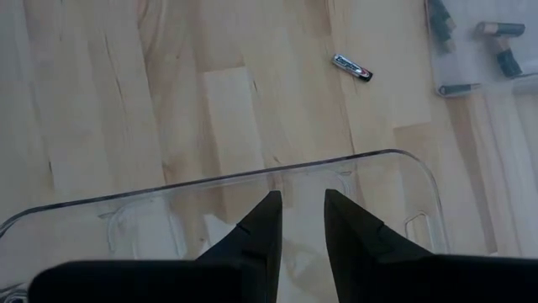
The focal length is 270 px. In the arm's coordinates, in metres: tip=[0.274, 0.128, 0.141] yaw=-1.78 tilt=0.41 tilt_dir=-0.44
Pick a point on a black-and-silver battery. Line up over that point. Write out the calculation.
Black-and-silver battery: pixel (342, 62)
Where the gripper would land: (267, 177)
Offset right in the image ≈ 0.074 m
Offset up in the image ≈ 0.114 m
Image right, in the arm's axes = (cos(yaw), sin(yaw)) = (cos(-1.78), sin(-1.78)) = (-0.208, -0.978)
Image up, in the arm's axes = (-sin(yaw), cos(yaw)) = (0.978, -0.208)
Move = offset right * image right + offset up * image up = 0.074 * (-0.208, -0.978) + 0.114 * (0.978, -0.208) = (0.096, -0.096) m
New position = tip + move = (0.274, 0.128) + (0.096, -0.096) = (0.370, 0.032) m
Distance to move = sqrt(0.096^2 + (-0.096)^2) = 0.136 m
Already lined up (within 0.02 m)? 0.136 >= 0.02, so no
